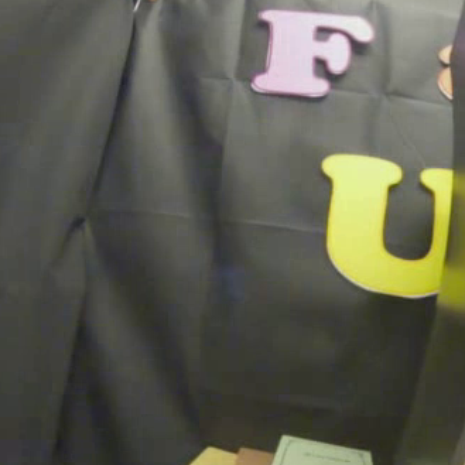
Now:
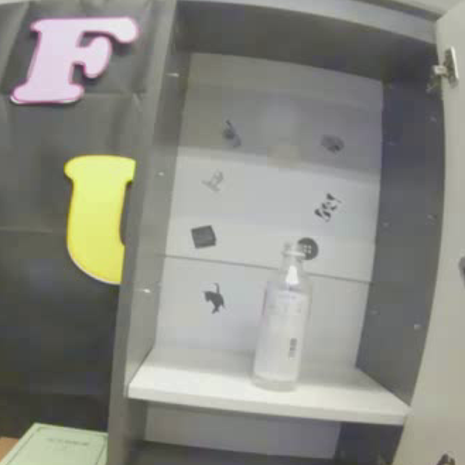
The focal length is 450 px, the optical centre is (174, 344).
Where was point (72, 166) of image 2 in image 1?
[330, 163]
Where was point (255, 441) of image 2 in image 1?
out of view
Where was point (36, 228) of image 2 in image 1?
[290, 224]
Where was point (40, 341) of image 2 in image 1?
[290, 346]
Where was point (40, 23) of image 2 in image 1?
[267, 13]
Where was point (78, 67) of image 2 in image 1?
[319, 61]
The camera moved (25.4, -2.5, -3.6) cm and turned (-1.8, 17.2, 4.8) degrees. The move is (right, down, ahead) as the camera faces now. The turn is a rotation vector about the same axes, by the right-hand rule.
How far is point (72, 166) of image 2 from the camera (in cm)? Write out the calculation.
Same point in image 1: (330, 163)
Lens distortion: too large to triangulate
Depth by eye ≈ 91.7 cm
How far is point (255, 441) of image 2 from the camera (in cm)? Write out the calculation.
Same point in image 1: out of view, so can't triangulate
Depth by eye ≈ 80.6 cm
